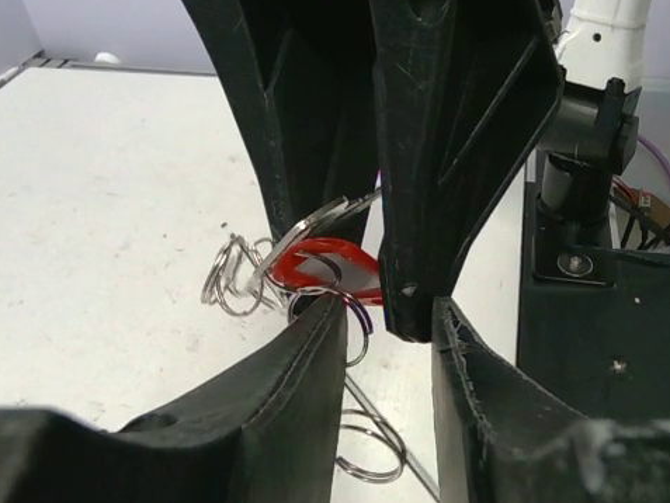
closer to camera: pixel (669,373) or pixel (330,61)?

Pixel (330,61).

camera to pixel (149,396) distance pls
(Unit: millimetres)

Approximately 472 millimetres.

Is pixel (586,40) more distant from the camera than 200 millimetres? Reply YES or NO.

YES.

